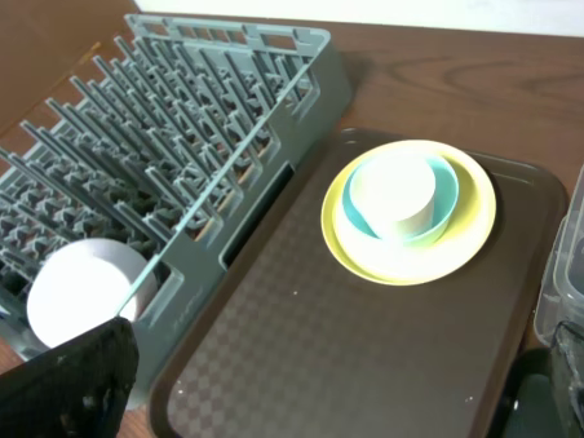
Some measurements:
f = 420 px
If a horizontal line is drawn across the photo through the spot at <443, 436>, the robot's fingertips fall above it.
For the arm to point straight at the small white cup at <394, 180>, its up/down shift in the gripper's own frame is 0.067 m down.
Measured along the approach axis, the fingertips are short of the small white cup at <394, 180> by 0.283 m.
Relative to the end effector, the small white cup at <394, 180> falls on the right.
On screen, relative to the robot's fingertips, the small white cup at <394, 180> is higher.
